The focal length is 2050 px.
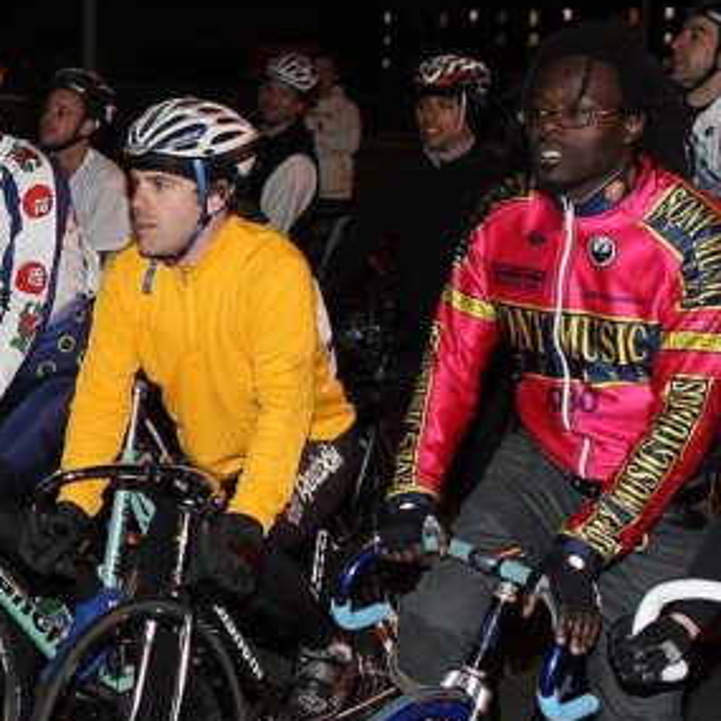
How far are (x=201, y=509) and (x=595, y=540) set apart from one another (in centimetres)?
124

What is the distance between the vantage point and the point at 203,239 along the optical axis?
531 cm

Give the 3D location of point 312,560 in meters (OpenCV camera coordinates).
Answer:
(-0.15, 0.61, 6.27)

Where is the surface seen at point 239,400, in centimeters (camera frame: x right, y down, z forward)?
(-32, 11, 539)

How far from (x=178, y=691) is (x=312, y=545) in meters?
1.42

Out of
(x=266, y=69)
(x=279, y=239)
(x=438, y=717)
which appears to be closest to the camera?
(x=438, y=717)

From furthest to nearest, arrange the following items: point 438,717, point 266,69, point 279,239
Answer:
point 266,69 → point 279,239 → point 438,717

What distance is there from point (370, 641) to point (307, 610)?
348 millimetres

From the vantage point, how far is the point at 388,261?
49.0 ft

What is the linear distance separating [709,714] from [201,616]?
8.39 ft

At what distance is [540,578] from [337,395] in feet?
4.69

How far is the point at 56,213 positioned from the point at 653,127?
6.58 feet

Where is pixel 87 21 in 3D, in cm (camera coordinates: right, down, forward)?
(-194, -241, 1448)

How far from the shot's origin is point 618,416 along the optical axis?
4.83 metres

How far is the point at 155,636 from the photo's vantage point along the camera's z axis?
16.7 feet

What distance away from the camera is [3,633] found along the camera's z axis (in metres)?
5.47

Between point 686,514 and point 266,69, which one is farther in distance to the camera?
point 266,69

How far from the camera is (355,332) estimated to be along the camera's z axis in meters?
7.85

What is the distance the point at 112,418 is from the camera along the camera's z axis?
216 inches

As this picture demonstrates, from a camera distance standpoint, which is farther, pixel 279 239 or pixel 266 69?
pixel 266 69

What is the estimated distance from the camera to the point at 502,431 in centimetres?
853

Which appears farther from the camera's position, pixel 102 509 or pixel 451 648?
pixel 102 509

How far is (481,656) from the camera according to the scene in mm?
4492
